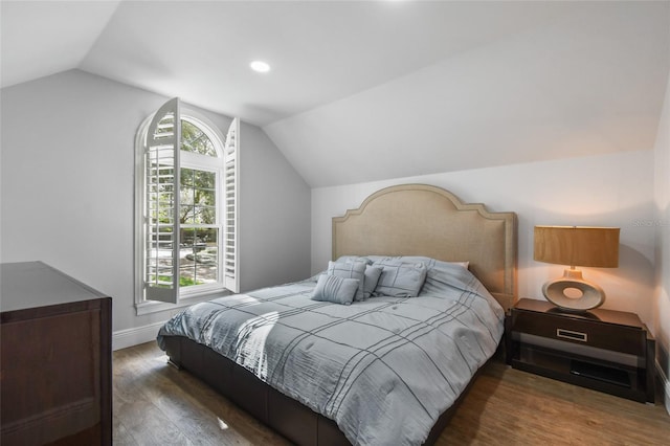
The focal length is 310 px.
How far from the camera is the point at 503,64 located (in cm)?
247

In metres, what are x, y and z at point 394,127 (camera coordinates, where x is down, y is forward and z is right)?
(-1.06, 3.48, 0.65)

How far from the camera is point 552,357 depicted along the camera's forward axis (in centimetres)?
274

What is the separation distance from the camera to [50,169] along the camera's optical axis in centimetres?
268

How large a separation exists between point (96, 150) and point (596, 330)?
4.50 meters

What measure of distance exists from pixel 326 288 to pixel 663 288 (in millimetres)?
2525

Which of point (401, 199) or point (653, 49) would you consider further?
point (401, 199)

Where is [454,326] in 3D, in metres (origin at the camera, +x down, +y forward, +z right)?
(0.71, 2.17, 0.83)

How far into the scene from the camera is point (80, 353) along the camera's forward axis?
0.73 meters

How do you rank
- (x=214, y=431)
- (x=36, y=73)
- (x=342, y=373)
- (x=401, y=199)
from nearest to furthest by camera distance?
(x=342, y=373), (x=214, y=431), (x=36, y=73), (x=401, y=199)

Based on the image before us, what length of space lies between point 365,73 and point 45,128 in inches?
110

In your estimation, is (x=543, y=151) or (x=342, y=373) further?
(x=543, y=151)

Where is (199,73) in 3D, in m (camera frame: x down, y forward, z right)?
(-1.36, 2.87, -1.24)

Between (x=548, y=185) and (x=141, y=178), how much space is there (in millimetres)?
4027

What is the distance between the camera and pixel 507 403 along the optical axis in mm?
2168

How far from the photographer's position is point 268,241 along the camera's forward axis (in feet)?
14.4

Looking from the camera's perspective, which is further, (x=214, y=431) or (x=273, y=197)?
(x=273, y=197)

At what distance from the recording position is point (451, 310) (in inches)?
95.9

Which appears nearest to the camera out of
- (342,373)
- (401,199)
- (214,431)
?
(342,373)

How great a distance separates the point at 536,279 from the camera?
10.1ft

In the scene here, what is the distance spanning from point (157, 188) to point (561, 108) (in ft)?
12.2

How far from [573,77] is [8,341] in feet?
10.9

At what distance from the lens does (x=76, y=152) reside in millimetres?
2826
